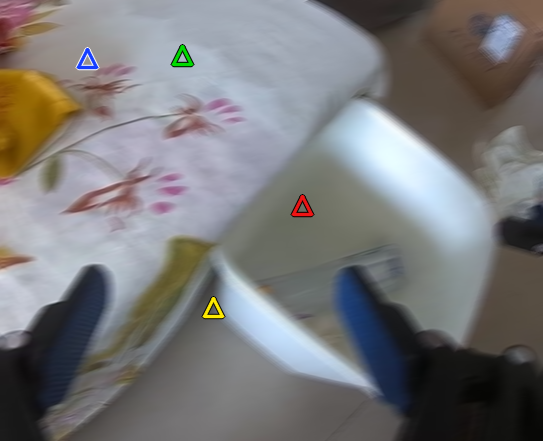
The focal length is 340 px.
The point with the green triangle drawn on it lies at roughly 9.0 inches from the camera.
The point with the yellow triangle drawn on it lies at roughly 18.2 inches from the camera.
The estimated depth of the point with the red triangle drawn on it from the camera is 18.7 inches.
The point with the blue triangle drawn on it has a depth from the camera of 8.3 inches.
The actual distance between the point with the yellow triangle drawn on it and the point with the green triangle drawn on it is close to 13.4 inches.
